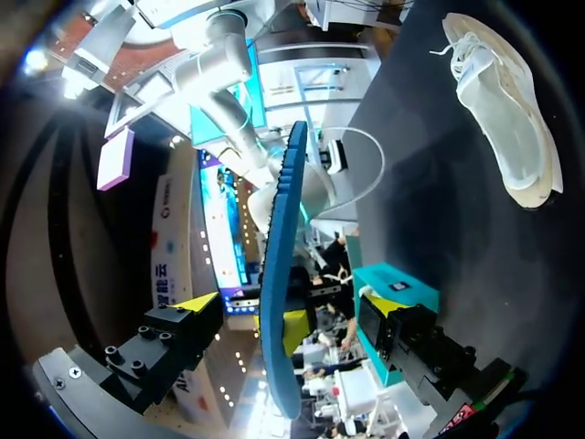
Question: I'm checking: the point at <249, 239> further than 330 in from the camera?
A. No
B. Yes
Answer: A

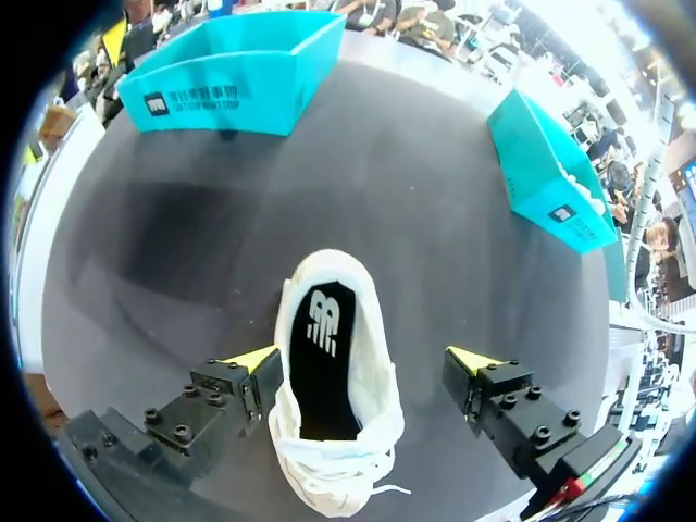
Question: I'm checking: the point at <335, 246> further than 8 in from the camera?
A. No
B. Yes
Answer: B

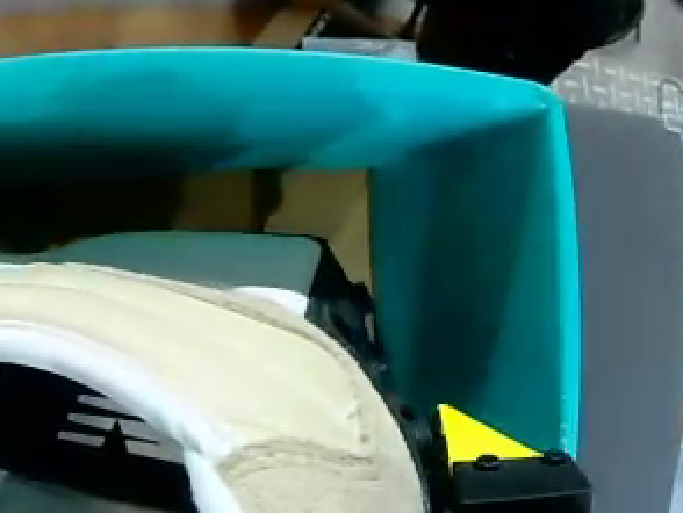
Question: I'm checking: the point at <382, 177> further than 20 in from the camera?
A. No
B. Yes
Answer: A

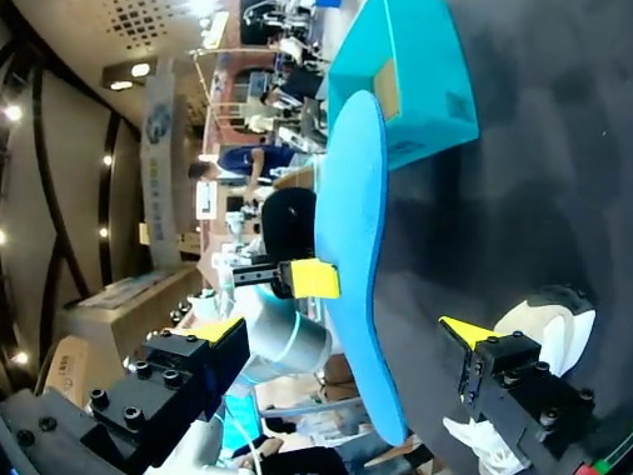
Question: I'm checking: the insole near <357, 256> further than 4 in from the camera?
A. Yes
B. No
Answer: A

